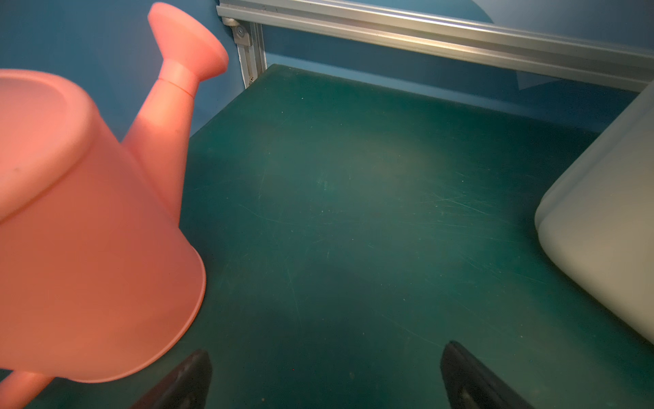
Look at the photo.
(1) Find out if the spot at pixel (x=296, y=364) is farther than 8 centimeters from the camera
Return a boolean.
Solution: true
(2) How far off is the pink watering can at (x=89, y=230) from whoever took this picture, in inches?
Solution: approx. 3.1 inches
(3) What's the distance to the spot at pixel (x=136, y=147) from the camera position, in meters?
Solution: approx. 0.117 meters
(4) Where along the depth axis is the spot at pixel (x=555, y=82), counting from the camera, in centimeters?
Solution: approx. 29.1 centimeters
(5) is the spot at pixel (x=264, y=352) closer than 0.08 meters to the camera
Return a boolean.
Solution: false
